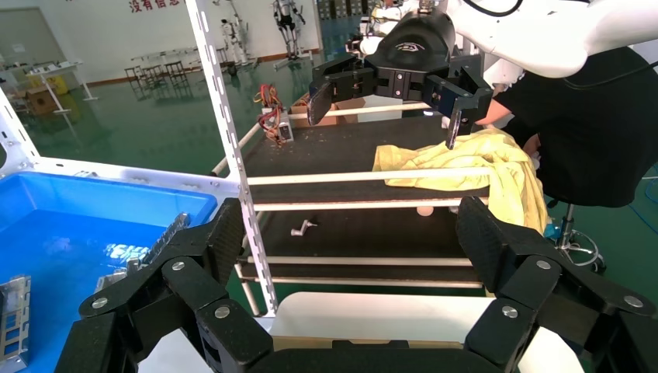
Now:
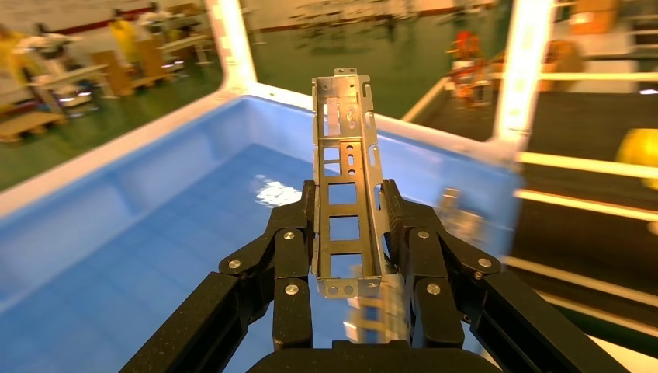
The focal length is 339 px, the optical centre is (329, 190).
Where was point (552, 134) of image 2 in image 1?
[335, 156]
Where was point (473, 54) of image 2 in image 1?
[274, 101]
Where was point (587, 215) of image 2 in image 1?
[377, 213]
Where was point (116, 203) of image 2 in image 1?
out of view
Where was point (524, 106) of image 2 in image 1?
[235, 153]
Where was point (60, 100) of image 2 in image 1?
out of view
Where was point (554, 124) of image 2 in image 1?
[335, 150]
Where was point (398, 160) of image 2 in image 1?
[147, 204]
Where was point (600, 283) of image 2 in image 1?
[386, 260]
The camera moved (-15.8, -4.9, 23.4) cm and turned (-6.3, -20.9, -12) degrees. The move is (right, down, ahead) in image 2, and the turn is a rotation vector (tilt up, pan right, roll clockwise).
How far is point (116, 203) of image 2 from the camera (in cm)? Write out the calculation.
In image 1: out of view, so can't triangulate
Depth by eye: about 34.6 cm
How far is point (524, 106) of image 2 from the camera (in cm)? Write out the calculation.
In image 1: (235, 153)
Lens distortion: small
With the camera's turn undone = (235, 153) rotated by (6.3, 20.9, 12) degrees = (373, 110)
Parallax in x = 373 - 524 = -151 px
Pixels from centre = 373 - 329 = 44 px
Depth = (focal length * move right - pixels from centre * move ahead) / parallax = (339 * (-15.8) - 44 * 23.4) / (-151) = (-5356.2 - 1029.6) / (-151) = -6385.8 / (-151) = 42.3 cm
